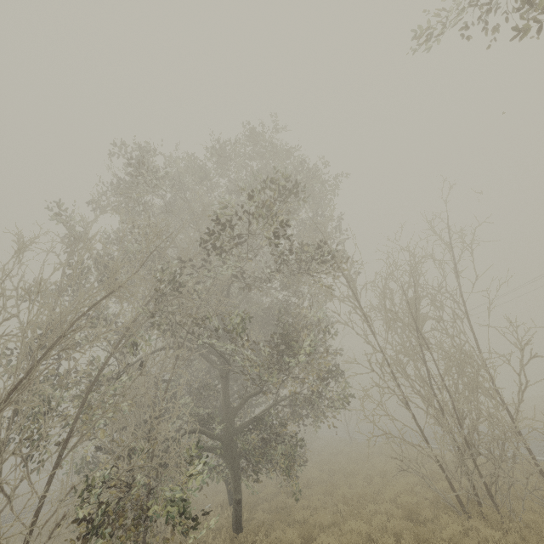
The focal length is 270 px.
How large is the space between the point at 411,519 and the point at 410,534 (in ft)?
3.68

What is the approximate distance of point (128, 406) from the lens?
8.78 meters

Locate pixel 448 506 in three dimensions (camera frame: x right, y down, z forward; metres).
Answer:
(5.89, 7.82, 9.09)

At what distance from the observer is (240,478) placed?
10398 mm

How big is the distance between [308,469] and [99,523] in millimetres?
16164

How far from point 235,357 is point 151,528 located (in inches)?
184

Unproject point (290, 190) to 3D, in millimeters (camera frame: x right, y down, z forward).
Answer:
(551, -2448, 8203)

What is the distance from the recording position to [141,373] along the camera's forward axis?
759cm

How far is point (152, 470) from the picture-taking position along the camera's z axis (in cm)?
852

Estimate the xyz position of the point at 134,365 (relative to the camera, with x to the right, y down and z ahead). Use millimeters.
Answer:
(-5319, 3606, 10539)

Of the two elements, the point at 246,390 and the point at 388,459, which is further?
the point at 388,459

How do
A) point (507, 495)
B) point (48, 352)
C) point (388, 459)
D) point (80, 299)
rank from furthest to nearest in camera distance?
point (388, 459), point (507, 495), point (80, 299), point (48, 352)

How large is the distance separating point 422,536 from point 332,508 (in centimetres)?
485

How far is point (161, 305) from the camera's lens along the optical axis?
8234mm

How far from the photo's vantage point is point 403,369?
9938mm

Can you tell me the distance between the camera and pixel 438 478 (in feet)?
38.7

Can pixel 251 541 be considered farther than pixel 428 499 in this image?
No

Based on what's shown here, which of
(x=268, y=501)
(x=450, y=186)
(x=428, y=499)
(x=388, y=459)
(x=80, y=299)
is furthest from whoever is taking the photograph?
(x=388, y=459)

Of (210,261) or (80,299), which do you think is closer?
(80,299)

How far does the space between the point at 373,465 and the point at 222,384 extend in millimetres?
11301

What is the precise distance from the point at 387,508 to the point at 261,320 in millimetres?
8822
